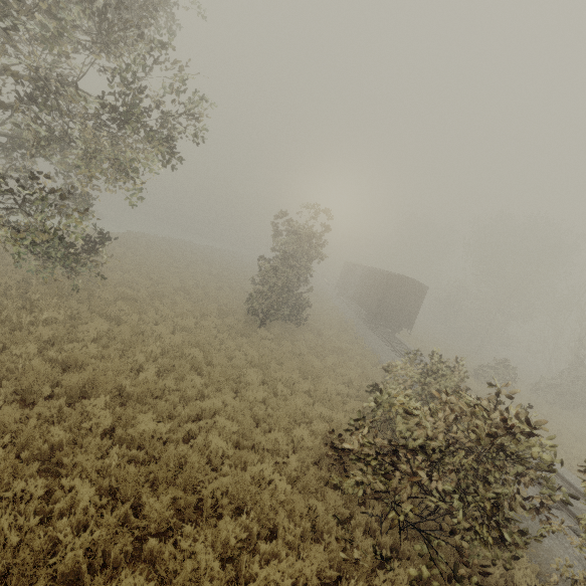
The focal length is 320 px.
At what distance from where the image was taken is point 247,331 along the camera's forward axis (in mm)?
15596

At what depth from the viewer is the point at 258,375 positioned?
1180 centimetres

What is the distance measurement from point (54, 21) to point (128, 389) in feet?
26.8

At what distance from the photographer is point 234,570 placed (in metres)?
5.15

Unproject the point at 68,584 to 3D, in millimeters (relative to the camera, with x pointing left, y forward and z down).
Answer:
(2901, 4219, 3758)

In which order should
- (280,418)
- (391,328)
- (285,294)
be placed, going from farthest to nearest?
(391,328)
(285,294)
(280,418)

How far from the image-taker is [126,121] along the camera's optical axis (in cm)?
812

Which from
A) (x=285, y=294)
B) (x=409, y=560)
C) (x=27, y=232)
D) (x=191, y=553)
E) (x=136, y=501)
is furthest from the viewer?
(x=285, y=294)

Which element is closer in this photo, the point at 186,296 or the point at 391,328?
the point at 186,296

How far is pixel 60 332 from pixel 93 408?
12.1 feet

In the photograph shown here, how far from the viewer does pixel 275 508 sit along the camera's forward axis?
20.3 feet

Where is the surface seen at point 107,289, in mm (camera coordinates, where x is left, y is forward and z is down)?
(8150, 13891, -142)

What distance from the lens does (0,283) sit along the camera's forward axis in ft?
37.8

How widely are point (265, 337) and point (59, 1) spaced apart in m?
13.0

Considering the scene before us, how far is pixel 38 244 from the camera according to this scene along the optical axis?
9.61 metres

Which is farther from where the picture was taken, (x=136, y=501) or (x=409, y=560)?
(x=409, y=560)

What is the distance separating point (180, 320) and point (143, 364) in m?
4.43

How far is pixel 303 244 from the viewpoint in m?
18.9

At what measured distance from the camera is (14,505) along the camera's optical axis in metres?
4.72

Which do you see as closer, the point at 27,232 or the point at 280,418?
the point at 27,232

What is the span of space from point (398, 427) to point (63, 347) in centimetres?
883
